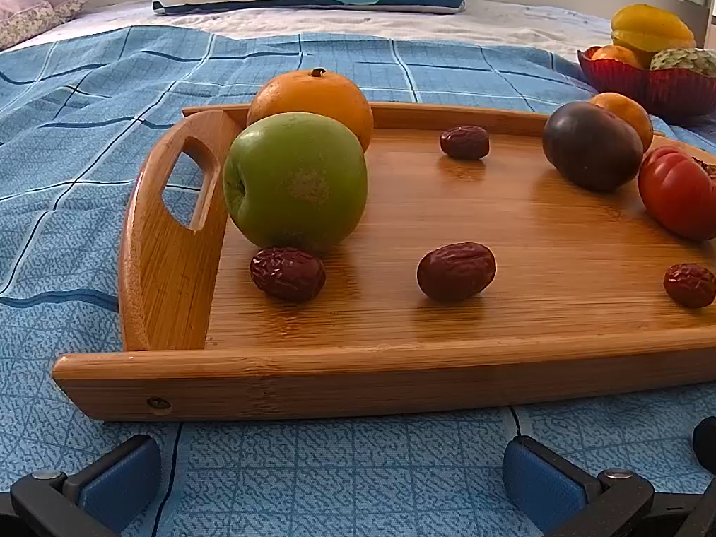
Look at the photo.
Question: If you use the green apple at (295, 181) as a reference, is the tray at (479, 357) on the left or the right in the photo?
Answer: right

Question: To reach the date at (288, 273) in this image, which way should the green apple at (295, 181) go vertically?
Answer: down

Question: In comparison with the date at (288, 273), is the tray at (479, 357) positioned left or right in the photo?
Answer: right

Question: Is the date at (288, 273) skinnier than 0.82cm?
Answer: no

